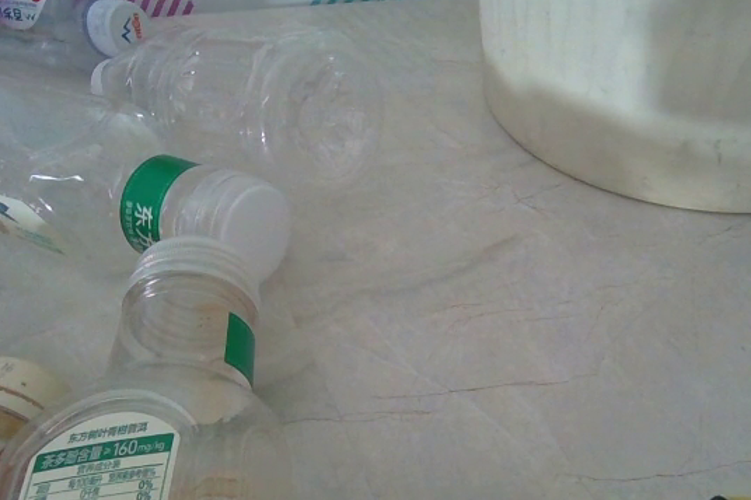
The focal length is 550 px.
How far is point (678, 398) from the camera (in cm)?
17.3
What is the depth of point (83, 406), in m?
0.12
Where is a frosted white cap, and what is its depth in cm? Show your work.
Position in the image: (203, 257)
Opposite edges: (141, 257), (254, 277)
Span in the image = √((254 - 141)² + (277 - 257)²) = 115 px
Actual span ≈ 3.4 cm
Distance from the camera = focal length · actual span / span in the image = 550 · 3.4 / 115 = 16.3 cm
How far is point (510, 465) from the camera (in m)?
0.16
